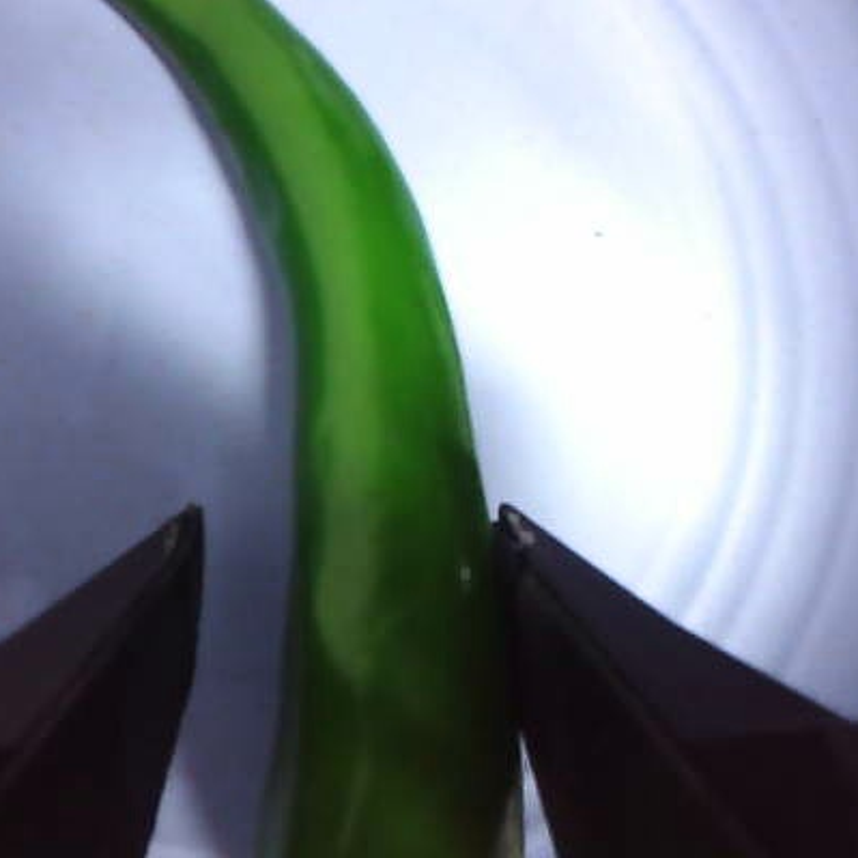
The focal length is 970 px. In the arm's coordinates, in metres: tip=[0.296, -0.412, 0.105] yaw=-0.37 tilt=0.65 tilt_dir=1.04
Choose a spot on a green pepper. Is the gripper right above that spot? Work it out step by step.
Green pepper: pixel (398, 760)
Where the gripper would land: (348, 541)
Offset right in the picture ≈ 0.003 m
Offset up in the picture ≈ -0.025 m
Picture right, in the arm's axes = (cos(yaw), sin(yaw)) = (cos(-0.37), sin(-0.37)) = (0.932, -0.362)
Picture up, in the arm's axes = (-sin(yaw), cos(yaw)) = (0.362, 0.932)
Move = offset right × picture right + offset up × picture up = 0.003 × (0.932, -0.362) + (-0.025) × (0.362, 0.932) = (-0.006, -0.024) m
Target = tip + move = (0.296, -0.412) + (-0.006, -0.024) = (0.290, -0.436) m
Distance to move = √((-0.006)² + (-0.024)²) = 0.025 m
Lined up (within 0.02 m)? 0.025 ≥ 0.02, so no
